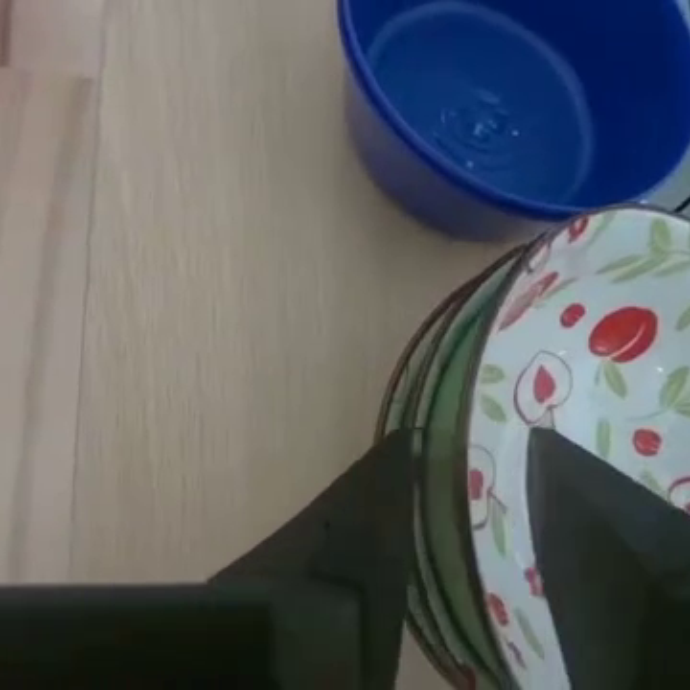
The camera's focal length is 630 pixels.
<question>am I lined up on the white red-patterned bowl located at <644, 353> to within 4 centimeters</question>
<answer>No.</answer>
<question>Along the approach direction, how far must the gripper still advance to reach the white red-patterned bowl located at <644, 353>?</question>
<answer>Around 6.2 centimeters.</answer>
